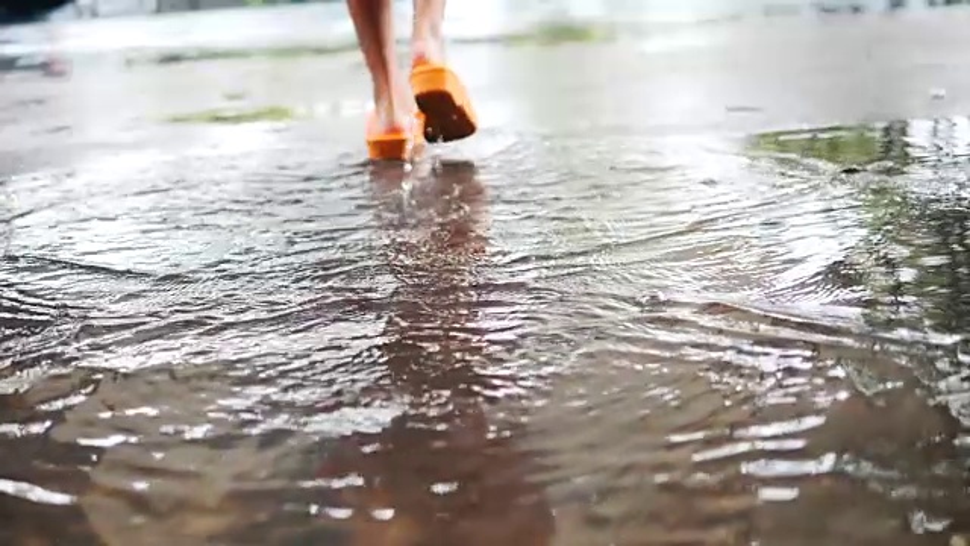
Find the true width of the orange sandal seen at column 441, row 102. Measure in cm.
~9.0 cm
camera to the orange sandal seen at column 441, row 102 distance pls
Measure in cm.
~324.0 cm
